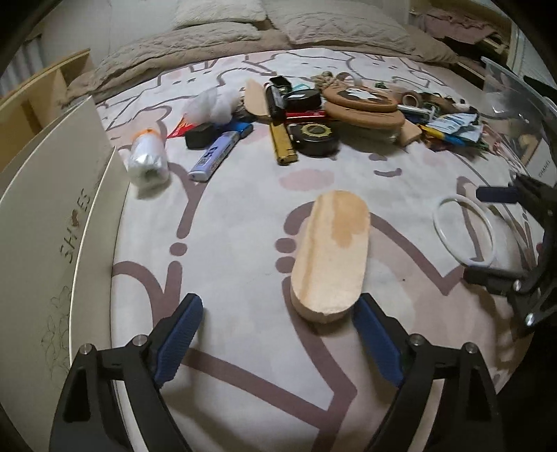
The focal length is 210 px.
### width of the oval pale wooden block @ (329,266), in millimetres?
38 millimetres.

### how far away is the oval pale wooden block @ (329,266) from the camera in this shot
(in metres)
0.11 metres.

